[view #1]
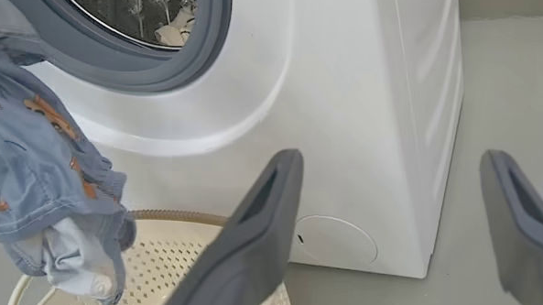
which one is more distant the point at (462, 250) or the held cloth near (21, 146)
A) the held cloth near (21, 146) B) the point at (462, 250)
B)
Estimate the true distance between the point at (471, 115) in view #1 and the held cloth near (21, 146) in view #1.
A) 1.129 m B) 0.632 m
B)
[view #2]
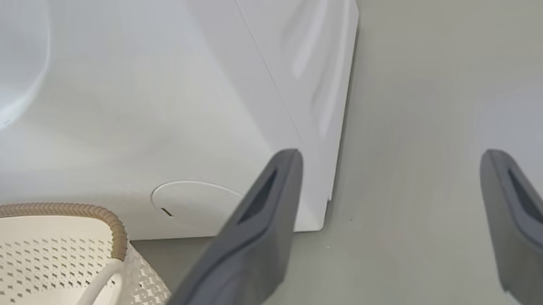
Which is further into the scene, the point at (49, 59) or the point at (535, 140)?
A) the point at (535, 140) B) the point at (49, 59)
A)
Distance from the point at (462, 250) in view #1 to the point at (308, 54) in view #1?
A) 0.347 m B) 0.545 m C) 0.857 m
A)
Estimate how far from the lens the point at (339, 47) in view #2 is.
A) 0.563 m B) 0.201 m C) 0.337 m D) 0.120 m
A)
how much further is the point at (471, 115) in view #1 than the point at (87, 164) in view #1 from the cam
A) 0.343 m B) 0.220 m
A)
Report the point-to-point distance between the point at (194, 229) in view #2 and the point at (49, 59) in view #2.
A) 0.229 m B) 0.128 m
A)
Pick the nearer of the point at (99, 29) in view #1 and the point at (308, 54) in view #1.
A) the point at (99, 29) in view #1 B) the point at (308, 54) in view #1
B)
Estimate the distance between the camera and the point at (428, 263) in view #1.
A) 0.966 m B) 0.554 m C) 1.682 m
B)
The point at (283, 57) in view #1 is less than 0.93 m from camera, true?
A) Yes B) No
A)
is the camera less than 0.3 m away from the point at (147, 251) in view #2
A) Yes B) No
B)
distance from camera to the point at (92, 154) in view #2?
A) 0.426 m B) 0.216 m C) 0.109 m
A)
